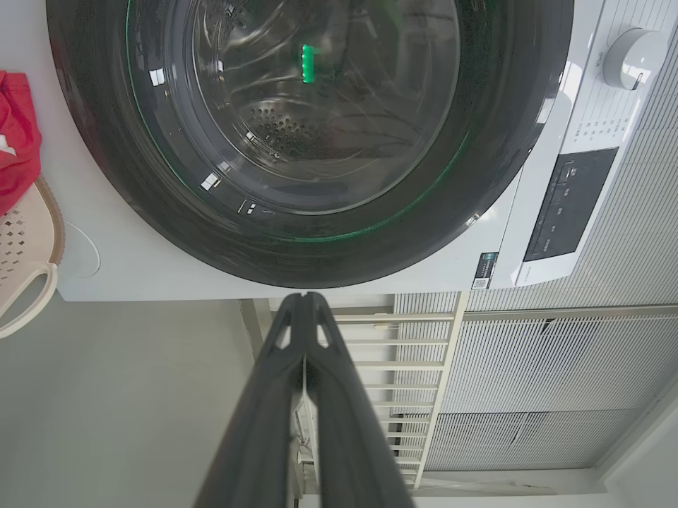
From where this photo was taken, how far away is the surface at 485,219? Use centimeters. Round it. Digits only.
46
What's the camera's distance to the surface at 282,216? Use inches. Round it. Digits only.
16
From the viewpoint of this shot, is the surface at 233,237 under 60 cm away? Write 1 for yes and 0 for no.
1
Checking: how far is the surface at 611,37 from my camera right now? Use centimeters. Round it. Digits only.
34
